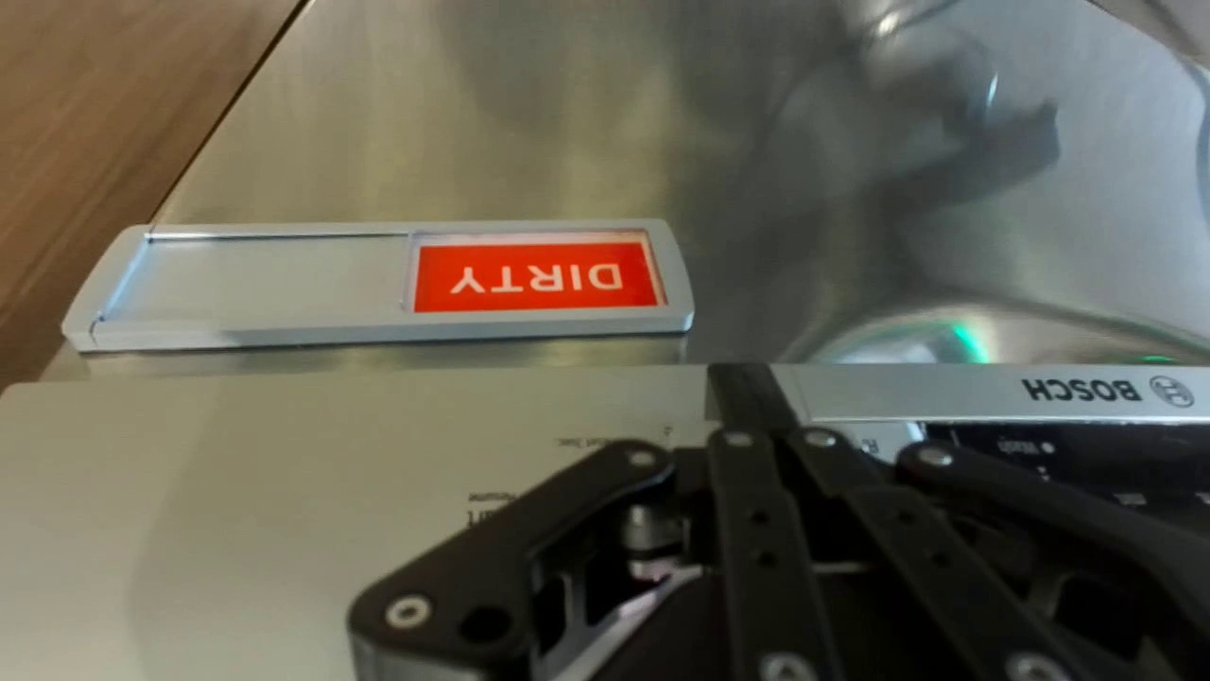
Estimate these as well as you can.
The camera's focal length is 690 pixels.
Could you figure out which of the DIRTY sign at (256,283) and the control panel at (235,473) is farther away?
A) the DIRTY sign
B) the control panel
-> A)
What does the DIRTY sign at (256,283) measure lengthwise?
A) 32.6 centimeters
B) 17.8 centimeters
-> B)
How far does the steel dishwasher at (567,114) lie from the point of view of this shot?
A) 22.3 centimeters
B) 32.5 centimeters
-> B)
